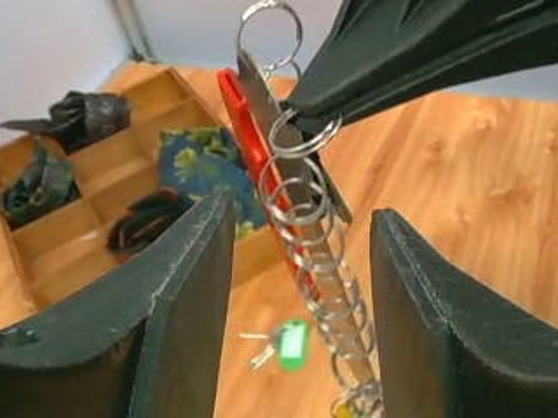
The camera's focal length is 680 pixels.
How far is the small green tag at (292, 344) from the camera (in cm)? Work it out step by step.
Physical span ≈ 4.2 cm
Edge pixels: (292, 321), (292, 370)
Apparent span = 370 − 321 = 49 px
Distance = focal length × physical span ÷ apparent span = 680 × 4.2 ÷ 49 = 58.3 cm
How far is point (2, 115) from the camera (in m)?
0.862
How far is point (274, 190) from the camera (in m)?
0.204
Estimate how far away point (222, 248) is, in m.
0.133
